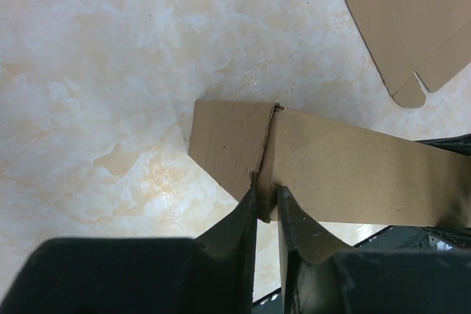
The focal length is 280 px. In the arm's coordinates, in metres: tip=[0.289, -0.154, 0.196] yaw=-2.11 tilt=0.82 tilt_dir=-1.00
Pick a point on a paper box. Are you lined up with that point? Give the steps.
Paper box: pixel (364, 176)
Going straight down, the gripper lands at: (268, 193)
Gap right in the image ~ 0.068 m
Gap up in the image ~ 0.002 m
Image right, in the arm's axes = (cos(yaw), sin(yaw)) = (cos(-2.11), sin(-2.11)) = (-0.513, -0.858)
Image up, in the arm's axes = (-sin(yaw), cos(yaw)) = (0.858, -0.513)
Move = gap right * image right + gap up * image up = 0.068 * (-0.513, -0.858) + 0.002 * (0.858, -0.513) = (-0.033, -0.059) m
New position = tip + move = (0.289, -0.154) + (-0.033, -0.059) = (0.256, -0.213) m
Distance to move = sqrt((-0.033)**2 + (-0.059)**2) = 0.068 m
Lined up (within 0.02 m)? 0.068 >= 0.02, so no
